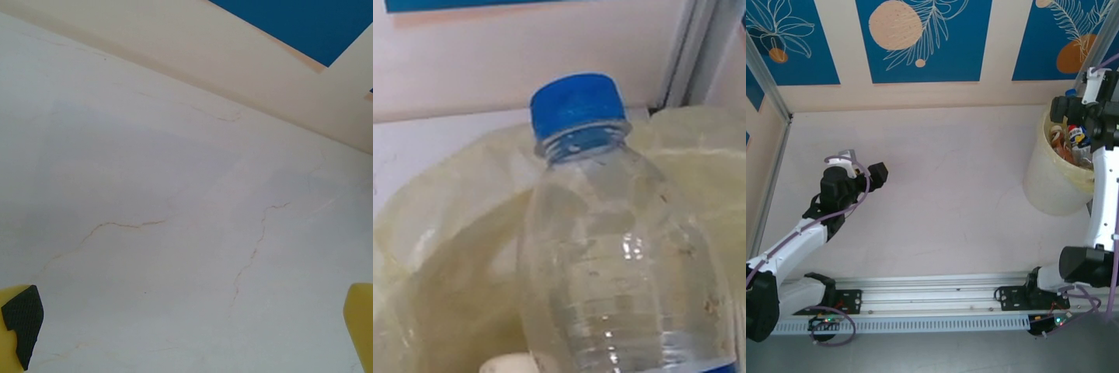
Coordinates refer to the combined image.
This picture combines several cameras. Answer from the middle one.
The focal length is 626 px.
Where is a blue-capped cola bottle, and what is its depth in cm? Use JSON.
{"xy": [624, 310], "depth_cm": 16.9}
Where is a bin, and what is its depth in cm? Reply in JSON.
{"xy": [386, 310], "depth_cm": 18.6}
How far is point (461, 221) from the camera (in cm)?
20.2
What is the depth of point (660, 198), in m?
0.18
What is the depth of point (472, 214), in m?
0.20
